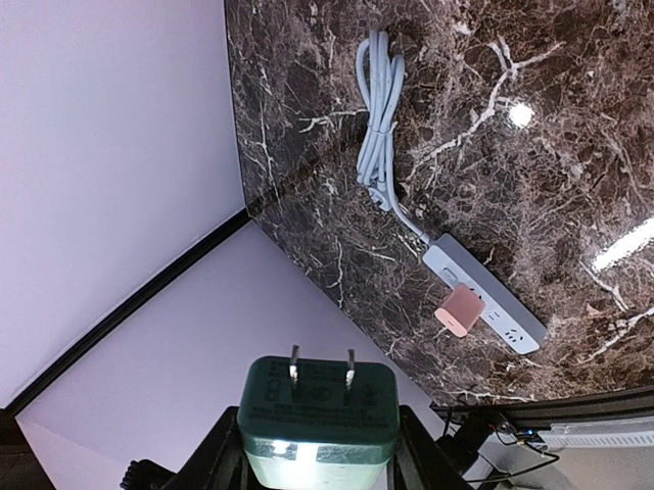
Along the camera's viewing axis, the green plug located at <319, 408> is 8.1 centimeters out.
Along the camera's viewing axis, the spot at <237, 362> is 81.9 centimeters out.
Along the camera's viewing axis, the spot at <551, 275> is 29.1 centimeters out.
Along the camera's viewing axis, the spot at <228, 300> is 88.5 centimeters out.
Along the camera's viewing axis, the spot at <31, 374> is 67.5 centimeters out.
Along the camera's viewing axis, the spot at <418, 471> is 6.2 centimeters out.
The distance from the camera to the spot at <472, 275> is 35.3 centimeters.
